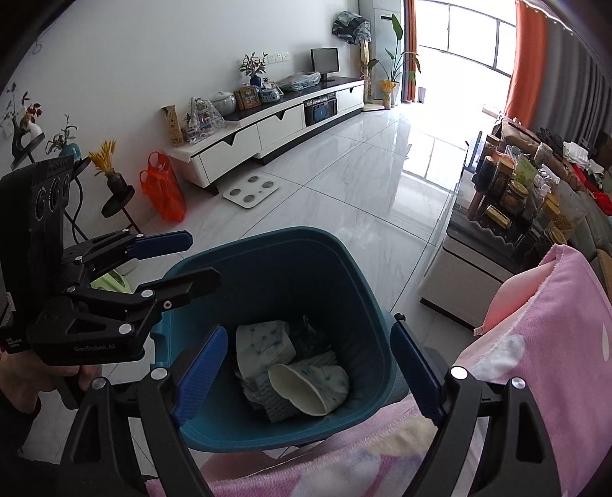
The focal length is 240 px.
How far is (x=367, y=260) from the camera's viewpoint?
106.8 centimetres

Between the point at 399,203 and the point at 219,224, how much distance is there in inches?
41.97

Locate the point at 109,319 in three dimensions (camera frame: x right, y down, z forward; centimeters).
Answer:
(-10.8, 2.9, 9.1)

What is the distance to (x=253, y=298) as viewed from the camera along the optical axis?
30.4 cm

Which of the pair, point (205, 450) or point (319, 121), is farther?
point (319, 121)

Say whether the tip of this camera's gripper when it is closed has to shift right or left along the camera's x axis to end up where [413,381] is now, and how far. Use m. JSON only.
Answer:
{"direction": "right", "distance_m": 0.041}

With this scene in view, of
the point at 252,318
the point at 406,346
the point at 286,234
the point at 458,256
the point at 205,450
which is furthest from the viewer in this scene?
the point at 458,256

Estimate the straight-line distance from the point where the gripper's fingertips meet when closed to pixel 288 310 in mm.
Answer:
212

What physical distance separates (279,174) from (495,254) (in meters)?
1.372

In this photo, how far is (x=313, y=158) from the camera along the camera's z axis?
5.358 ft

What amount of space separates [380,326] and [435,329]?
2.663 ft

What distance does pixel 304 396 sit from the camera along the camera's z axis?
23.9 cm

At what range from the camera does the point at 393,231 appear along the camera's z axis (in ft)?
3.833

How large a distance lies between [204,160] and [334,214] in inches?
32.90

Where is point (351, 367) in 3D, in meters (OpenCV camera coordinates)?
(0.051, 0.120, 0.255)

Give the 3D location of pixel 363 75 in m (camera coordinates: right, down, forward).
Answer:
(0.676, -2.327, 2.106)

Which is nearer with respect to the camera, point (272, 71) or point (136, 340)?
point (136, 340)

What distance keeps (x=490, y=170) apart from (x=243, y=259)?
1012 mm

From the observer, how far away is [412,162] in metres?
1.599

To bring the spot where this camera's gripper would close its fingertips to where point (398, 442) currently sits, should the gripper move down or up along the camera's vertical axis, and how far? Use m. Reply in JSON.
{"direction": "down", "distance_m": 0.054}

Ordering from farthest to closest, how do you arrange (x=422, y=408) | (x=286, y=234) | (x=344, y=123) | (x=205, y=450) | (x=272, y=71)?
(x=344, y=123) > (x=272, y=71) > (x=286, y=234) > (x=205, y=450) > (x=422, y=408)

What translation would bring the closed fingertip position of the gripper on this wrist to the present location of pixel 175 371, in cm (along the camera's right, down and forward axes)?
(-5.1, 0.3, -5.8)

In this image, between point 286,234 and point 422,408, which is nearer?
point 422,408

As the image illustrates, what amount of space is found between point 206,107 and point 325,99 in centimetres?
106.2

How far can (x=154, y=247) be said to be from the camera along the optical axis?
173 mm

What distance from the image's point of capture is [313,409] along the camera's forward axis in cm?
22.5

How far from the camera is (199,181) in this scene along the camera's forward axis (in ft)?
4.183
